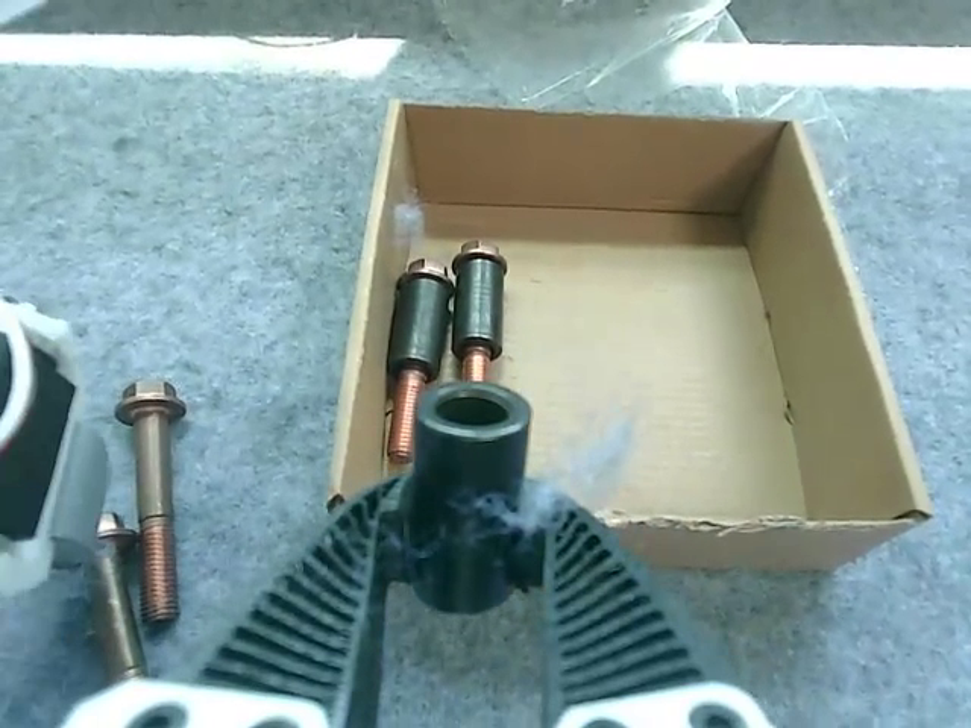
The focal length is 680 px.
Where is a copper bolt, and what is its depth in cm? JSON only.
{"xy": [396, 446], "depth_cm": 21.7}
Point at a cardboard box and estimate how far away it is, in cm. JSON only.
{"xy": [686, 299], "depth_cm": 26.7}
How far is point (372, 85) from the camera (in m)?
0.328
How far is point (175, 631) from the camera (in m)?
0.195
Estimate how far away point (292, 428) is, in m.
0.230
